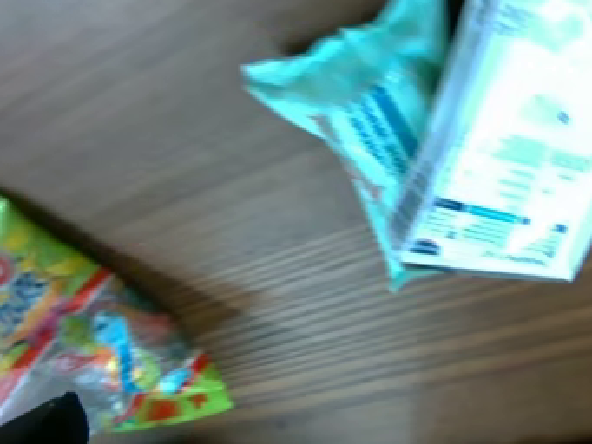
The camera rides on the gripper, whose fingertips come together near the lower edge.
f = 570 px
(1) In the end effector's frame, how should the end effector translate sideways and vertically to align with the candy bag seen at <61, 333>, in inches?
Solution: The alignment correction needed for the candy bag seen at <61, 333> in the gripper's own frame is 6.2 in to the left and 4.2 in down.
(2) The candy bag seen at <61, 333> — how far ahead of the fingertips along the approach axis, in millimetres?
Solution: Something like 173 mm.
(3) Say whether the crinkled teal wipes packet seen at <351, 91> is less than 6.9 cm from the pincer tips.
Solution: No
